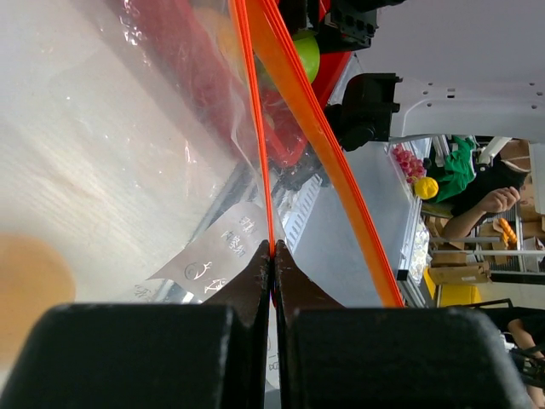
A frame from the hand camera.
depth of the spot at (189, 169)
Report lengths in centimetres. Answer in JSON.
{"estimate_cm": 36.1}

Tell me if the zipper seen at (314, 127) is farther away than the spot at (161, 282). Answer in JSON.
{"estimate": false}

Based on this photo, what's the distance between the spot at (453, 107) and the zipper seen at (314, 127), in centimetres? Answer in JSON.
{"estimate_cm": 28.6}

Estimate how far from the lens the spot at (525, 254) is. Report lengths in centimetres. Answer in JSON.
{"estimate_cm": 363.8}

camera distance: the spot at (58, 48) less than the spot at (453, 107)? Answer in JSON.
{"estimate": true}

For this photo, is the spot at (175, 99) or the spot at (515, 324) closer to the camera? Answer in JSON.
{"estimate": "spot at (175, 99)"}

The spot at (58, 48) from the spot at (525, 254), distance, in centimetres? Answer in JSON.
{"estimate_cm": 452.2}

